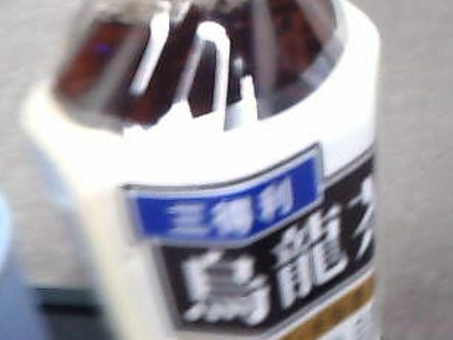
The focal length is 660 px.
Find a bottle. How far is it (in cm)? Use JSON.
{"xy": [199, 127], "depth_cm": 9.3}
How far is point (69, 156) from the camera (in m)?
0.10
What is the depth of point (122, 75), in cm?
9.7
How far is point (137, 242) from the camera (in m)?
0.10
